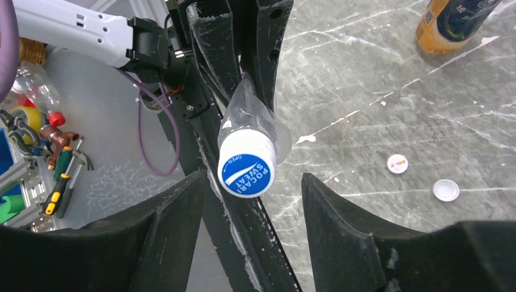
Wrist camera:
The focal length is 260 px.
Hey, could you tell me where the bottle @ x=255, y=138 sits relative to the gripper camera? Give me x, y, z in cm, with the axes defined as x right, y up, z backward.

(-0.4, 0.3, -13.9)

